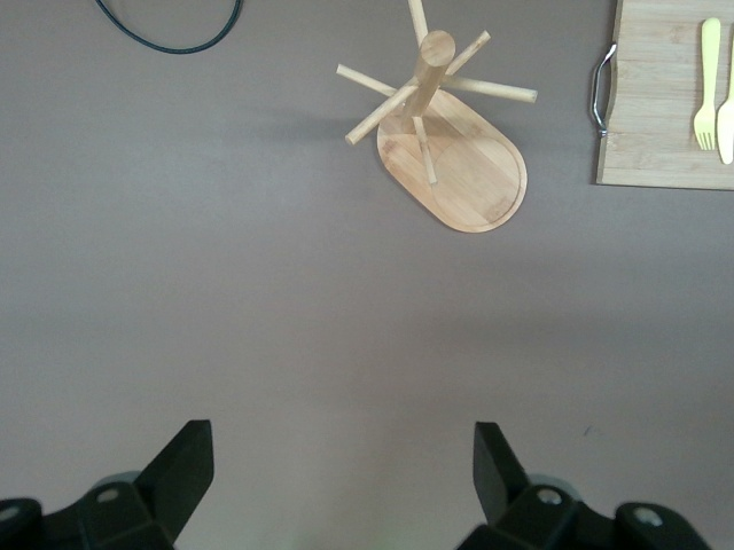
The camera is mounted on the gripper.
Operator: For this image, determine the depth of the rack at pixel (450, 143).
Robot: 0.591 meters
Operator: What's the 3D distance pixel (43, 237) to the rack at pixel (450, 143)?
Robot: 0.582 meters
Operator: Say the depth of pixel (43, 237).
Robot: 0.622 meters
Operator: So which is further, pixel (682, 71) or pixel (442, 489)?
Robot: pixel (442, 489)
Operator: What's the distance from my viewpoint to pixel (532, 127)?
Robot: 0.595 meters
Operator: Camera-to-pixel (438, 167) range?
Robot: 0.596 meters
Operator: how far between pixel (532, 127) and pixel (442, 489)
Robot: 0.543 meters
